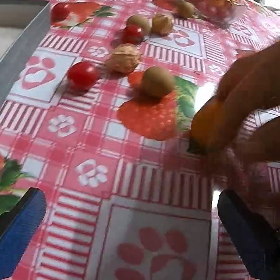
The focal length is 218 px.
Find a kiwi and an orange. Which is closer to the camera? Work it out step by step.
Kiwi: pixel (158, 82), depth ≈ 16.8 cm
Orange: pixel (210, 124), depth ≈ 14.7 cm
Compare the depths: 14.7 < 16.8
Closer to the camera: orange
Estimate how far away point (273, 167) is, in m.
0.162
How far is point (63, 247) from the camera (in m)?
0.104
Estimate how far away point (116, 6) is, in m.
0.276
